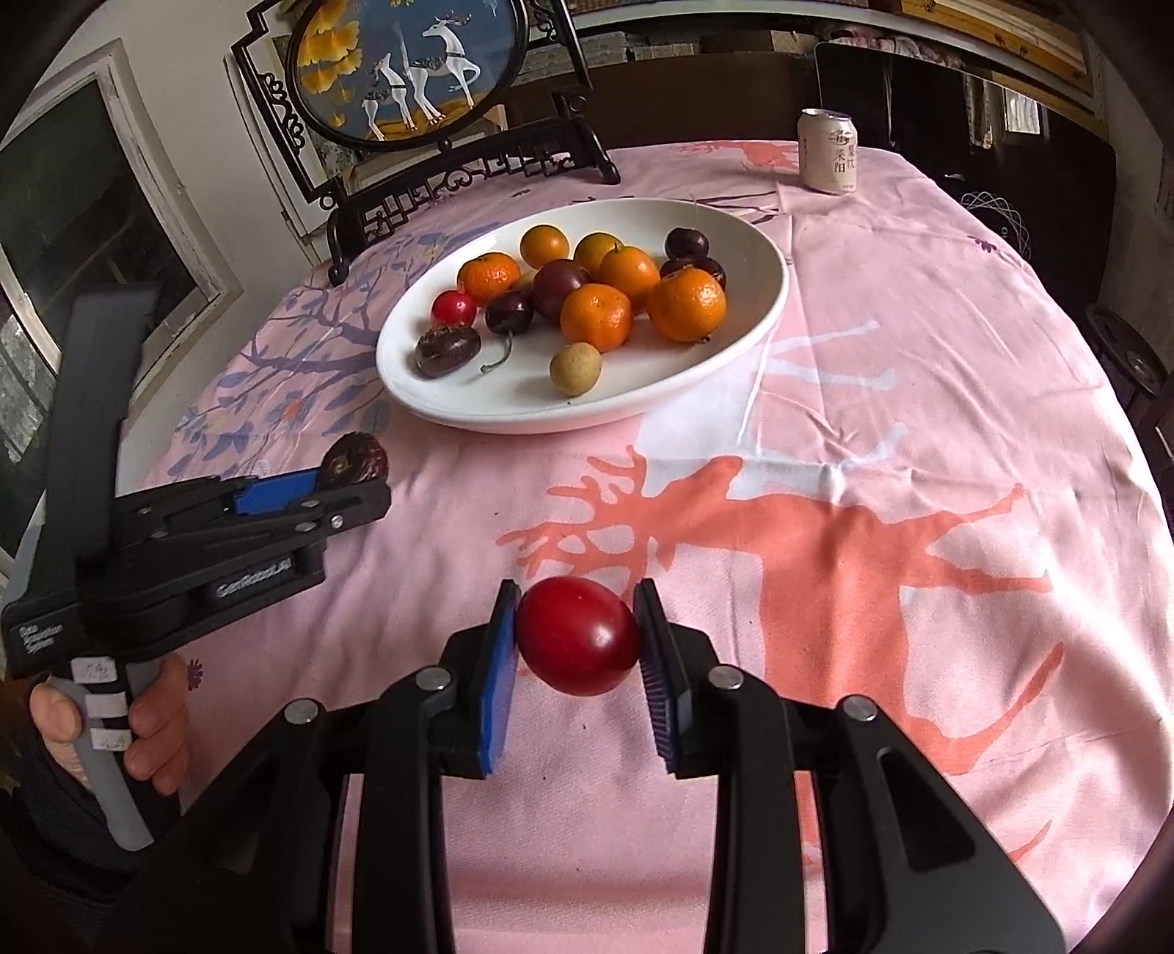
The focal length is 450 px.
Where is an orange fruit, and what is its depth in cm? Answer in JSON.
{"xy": [596, 312], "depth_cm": 21.8}
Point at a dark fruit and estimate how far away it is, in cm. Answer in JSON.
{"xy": [577, 634], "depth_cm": 10.1}
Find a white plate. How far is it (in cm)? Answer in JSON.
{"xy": [515, 398], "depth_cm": 23.3}
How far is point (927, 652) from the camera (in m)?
0.11
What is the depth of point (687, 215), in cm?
28.8
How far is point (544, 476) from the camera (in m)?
0.21
